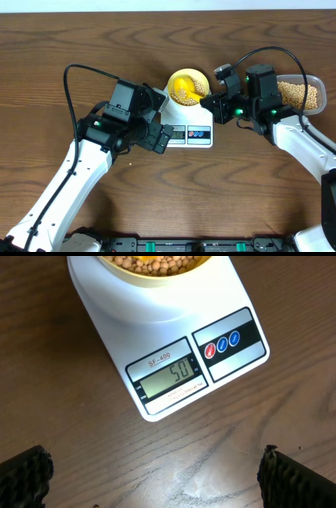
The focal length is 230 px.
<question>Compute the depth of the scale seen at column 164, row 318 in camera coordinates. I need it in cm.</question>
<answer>Roughly 20.8 cm</answer>
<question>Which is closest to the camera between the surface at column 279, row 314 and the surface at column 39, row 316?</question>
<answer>The surface at column 39, row 316</answer>
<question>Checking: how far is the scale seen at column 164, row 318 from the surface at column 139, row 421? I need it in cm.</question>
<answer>Roughly 10.6 cm</answer>
